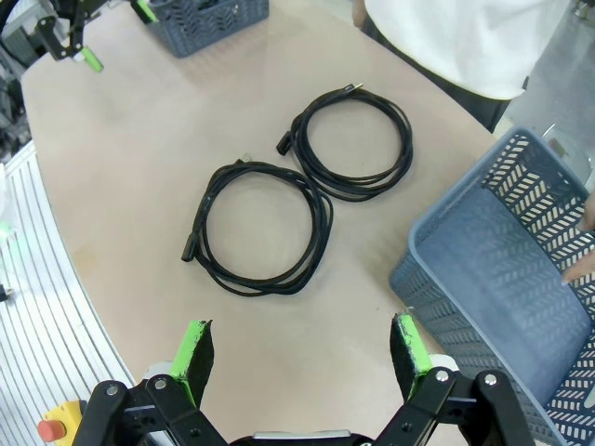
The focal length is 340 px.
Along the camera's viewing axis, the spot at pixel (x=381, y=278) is 0.375 m out.
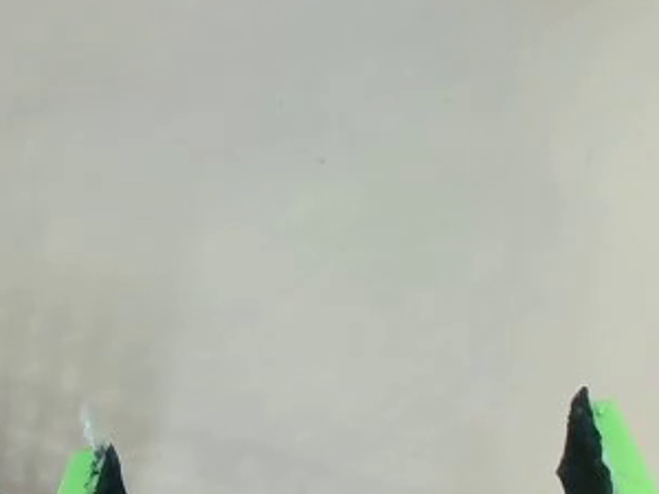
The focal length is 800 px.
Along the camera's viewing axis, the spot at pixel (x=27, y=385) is 0.298 m out.
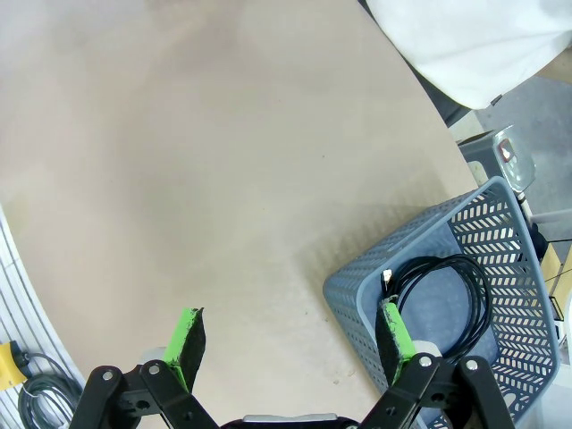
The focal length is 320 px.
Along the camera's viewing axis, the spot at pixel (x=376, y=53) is 0.422 m out.
